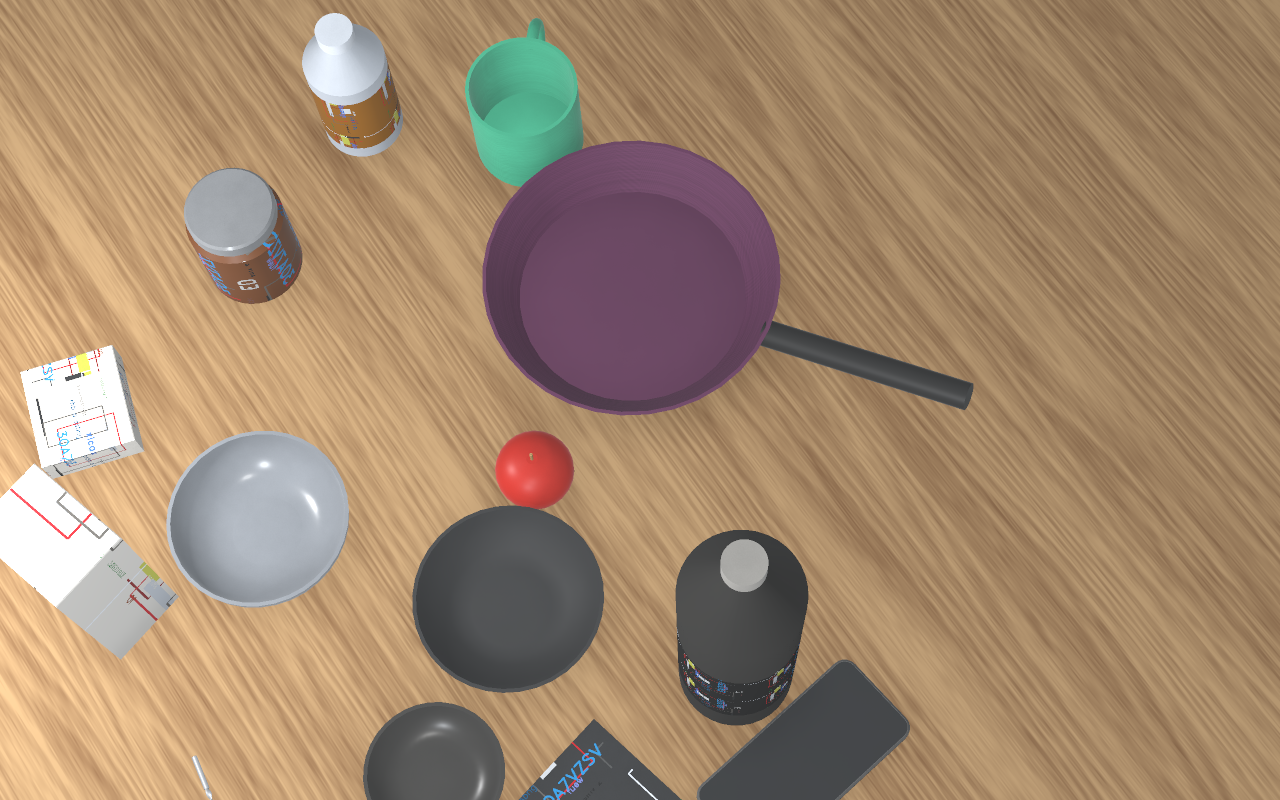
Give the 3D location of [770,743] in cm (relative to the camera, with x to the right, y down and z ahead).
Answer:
(9.9, 26.0, 151.8)

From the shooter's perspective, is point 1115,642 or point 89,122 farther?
point 89,122

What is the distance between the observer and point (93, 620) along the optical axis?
147.1 cm

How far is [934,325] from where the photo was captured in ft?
5.377

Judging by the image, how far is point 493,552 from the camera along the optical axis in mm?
1576

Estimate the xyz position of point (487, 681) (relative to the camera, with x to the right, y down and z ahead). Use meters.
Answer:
(-0.116, 0.213, 1.523)

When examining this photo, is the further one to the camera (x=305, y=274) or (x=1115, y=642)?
(x=305, y=274)

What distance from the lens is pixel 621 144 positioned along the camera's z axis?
65.05 inches

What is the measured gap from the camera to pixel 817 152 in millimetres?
1695

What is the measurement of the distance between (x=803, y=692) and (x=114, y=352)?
614mm

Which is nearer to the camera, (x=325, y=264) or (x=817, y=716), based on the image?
(x=817, y=716)

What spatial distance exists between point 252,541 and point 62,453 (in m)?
0.166

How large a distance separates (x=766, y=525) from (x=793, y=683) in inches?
5.02

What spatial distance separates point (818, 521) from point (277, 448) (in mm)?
432

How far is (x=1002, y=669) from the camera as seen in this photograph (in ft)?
5.056

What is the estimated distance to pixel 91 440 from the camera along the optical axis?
1.592 metres

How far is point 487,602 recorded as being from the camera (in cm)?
156.6
